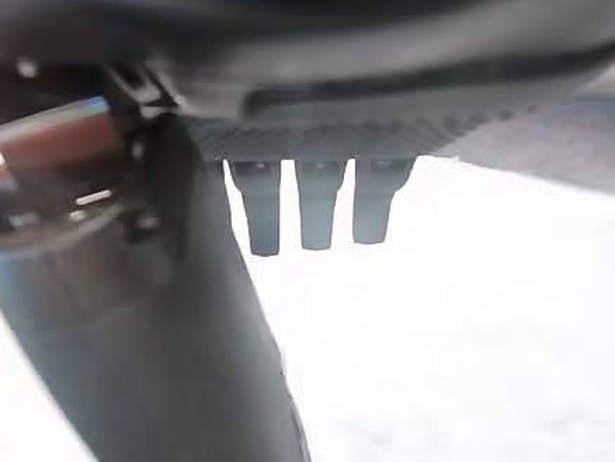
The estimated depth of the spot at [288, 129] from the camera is 6 centimetres.
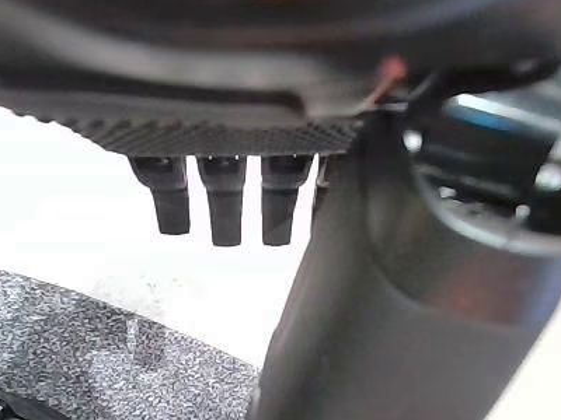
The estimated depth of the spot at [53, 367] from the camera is 45 centimetres.
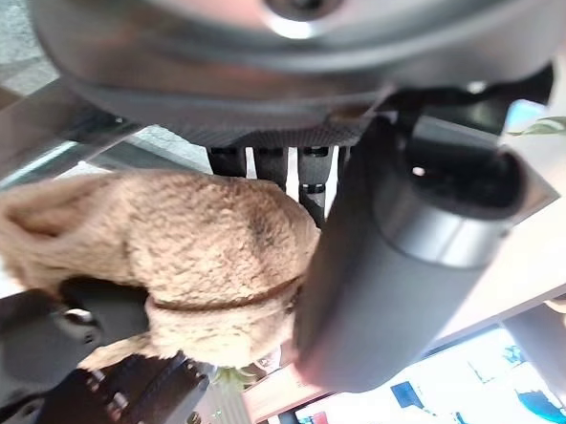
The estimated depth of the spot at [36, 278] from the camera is 10 centimetres.
